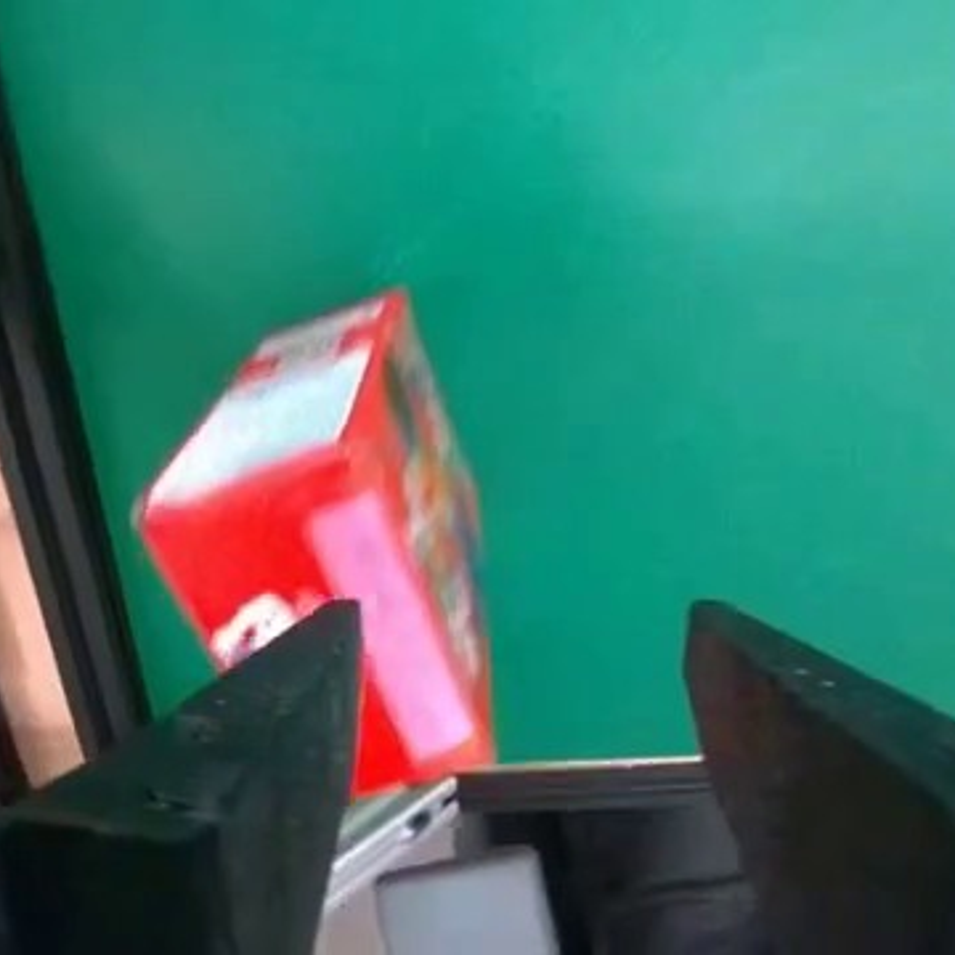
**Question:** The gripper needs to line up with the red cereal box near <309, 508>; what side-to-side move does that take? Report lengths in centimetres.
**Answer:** Left: 3.3 centimetres.

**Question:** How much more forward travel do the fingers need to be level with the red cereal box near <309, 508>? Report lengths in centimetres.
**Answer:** 3.4 centimetres.

